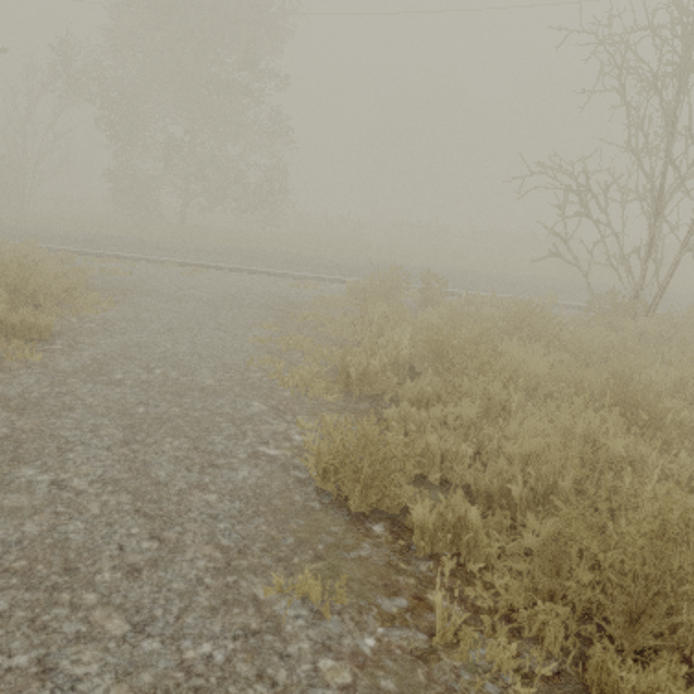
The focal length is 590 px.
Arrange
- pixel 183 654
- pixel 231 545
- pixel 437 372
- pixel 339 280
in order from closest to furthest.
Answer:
1. pixel 183 654
2. pixel 231 545
3. pixel 437 372
4. pixel 339 280

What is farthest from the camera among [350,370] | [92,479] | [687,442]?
[350,370]

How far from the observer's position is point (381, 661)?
8.26 feet

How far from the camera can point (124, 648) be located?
7.68 feet

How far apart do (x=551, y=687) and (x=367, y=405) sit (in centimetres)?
347

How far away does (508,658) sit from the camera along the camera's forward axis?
8.57ft

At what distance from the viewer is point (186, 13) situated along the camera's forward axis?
2303 cm

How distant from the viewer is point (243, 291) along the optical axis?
11.4 metres

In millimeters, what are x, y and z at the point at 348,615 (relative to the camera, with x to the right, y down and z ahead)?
(-8, 1238, 2766)

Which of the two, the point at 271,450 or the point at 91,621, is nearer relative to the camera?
the point at 91,621

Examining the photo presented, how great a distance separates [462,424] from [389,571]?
2.27 meters

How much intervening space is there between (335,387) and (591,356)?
345 cm

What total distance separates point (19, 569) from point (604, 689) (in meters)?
2.55

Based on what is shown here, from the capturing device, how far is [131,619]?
8.24ft

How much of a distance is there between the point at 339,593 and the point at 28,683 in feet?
4.44

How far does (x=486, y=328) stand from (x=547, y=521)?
386 cm

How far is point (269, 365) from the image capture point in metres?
6.92

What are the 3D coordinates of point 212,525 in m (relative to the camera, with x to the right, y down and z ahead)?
(-0.79, 1.03, 3.34)

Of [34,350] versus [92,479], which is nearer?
[92,479]

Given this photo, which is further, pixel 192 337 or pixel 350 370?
pixel 192 337

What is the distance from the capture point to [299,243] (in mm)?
23830

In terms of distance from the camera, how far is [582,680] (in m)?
2.61

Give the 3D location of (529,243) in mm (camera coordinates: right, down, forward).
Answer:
(8451, -4937, 29184)
